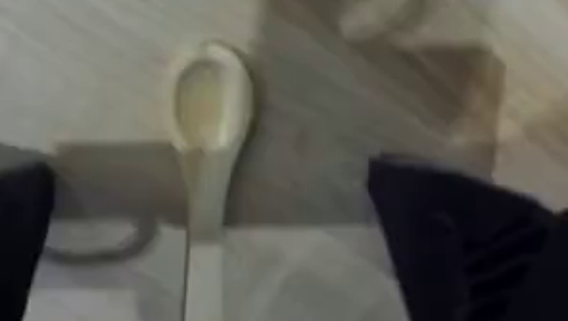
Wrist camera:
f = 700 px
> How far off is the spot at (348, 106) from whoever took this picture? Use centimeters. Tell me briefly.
Measured from the camera, the spot at (348, 106) is 20.1 centimeters away.
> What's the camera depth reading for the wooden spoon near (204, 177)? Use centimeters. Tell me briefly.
The camera is separated from the wooden spoon near (204, 177) by 20.3 centimeters.
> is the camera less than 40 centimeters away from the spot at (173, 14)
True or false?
true
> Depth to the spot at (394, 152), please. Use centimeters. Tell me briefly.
The spot at (394, 152) has a depth from the camera of 20.8 centimeters.
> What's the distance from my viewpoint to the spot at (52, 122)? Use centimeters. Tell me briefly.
The spot at (52, 122) has a depth from the camera of 19.6 centimeters.
